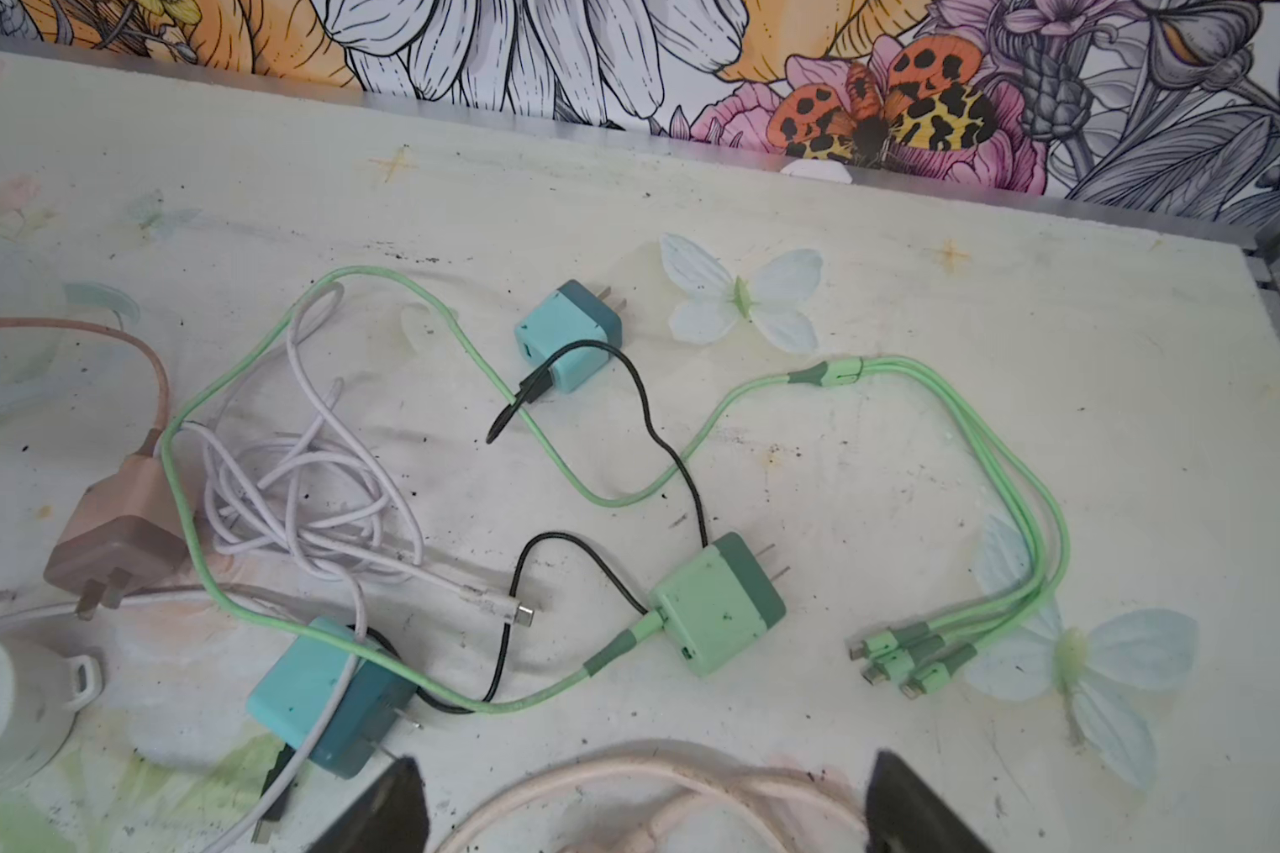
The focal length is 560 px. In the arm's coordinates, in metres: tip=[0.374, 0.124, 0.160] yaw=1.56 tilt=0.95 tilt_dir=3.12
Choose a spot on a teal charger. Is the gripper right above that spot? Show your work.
Teal charger: pixel (288, 698)
Spot straight below the gripper: (631, 782)
Error right in the picture ≈ -0.129 m
Error up in the picture ≈ 0.027 m
Picture right, in the arm's axes = (cos(yaw), sin(yaw)) = (cos(1.56), sin(1.56)) = (0.011, 1.000)
Picture up, in the arm's axes = (-sin(yaw), cos(yaw)) = (-1.000, 0.011)
Move = error right × picture right + error up × picture up = -0.129 × (0.011, 1.000) + 0.027 × (-1.000, 0.011) = (-0.028, -0.129) m
Goal = tip + move = (0.374, 0.124) + (-0.028, -0.129) = (0.346, -0.005) m
Length of the move = √((-0.028)² + (-0.129)²) = 0.132 m
Lined up (within 0.02 m)? 0.132 ≥ 0.02, so no
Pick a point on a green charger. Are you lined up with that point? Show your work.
Green charger: pixel (720, 604)
Spot straight below the gripper: (631, 782)
Error right in the picture ≈ 0.036 m
Error up in the picture ≈ 0.060 m
Picture right, in the arm's axes = (cos(yaw), sin(yaw)) = (cos(1.56), sin(1.56)) = (0.011, 1.000)
Picture up, in the arm's axes = (-sin(yaw), cos(yaw)) = (-1.000, 0.011)
Move = error right × picture right + error up × picture up = 0.036 × (0.011, 1.000) + 0.060 × (-1.000, 0.011) = (-0.060, 0.037) m
Goal = tip + move = (0.374, 0.124) + (-0.060, 0.037) = (0.314, 0.161) m
Length of the move = √((-0.060)² + 0.037²) = 0.070 m
Lined up (within 0.02 m)? 0.070 ≥ 0.02, so no
